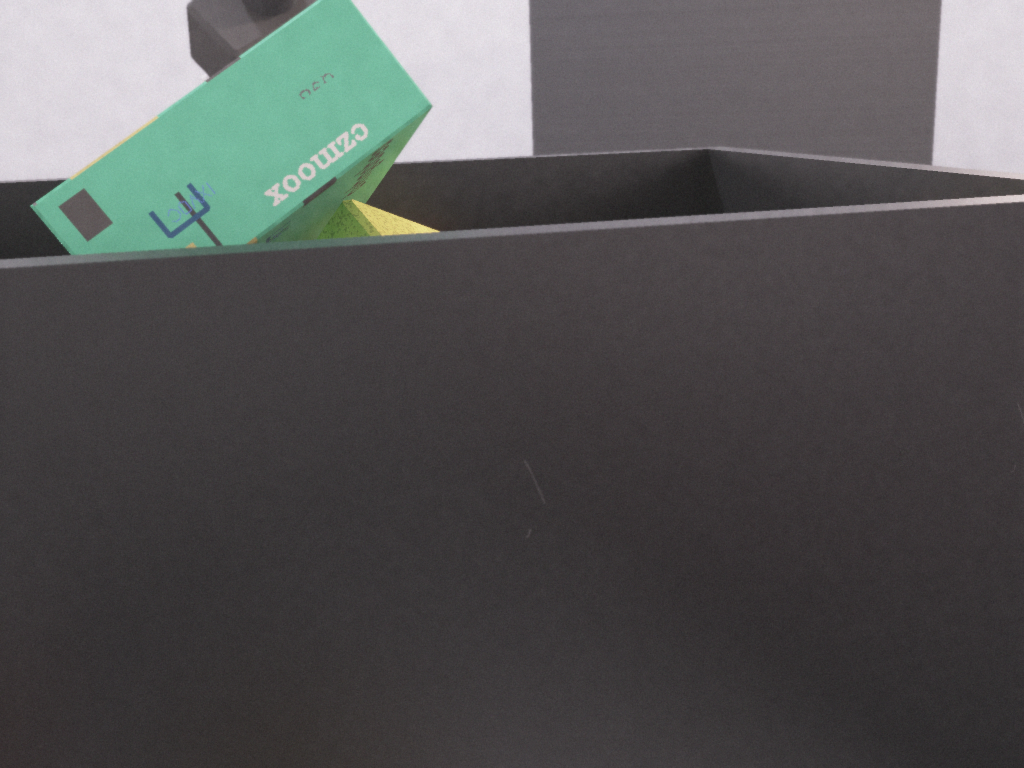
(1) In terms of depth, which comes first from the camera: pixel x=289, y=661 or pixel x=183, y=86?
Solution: pixel x=289, y=661
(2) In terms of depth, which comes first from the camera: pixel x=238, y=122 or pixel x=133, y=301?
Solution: pixel x=133, y=301
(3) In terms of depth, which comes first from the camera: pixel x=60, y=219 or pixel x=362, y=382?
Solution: pixel x=362, y=382
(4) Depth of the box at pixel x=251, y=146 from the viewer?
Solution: ~27.6 centimeters
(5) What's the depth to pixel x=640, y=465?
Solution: ~25.0 centimeters
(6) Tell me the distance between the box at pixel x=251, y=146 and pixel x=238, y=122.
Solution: ~0.6 centimeters
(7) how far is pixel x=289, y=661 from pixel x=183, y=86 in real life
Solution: ~379.3 centimeters
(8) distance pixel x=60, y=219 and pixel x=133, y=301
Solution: ~6.5 centimeters
